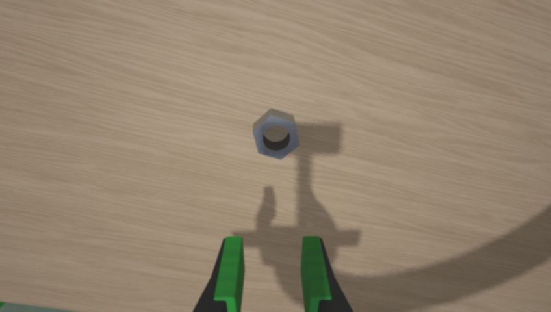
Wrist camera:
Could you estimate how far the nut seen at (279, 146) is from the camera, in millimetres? 265
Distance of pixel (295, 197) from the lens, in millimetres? 307
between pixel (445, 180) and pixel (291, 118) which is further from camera pixel (445, 180)
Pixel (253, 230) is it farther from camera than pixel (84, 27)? yes
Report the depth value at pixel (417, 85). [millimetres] 255
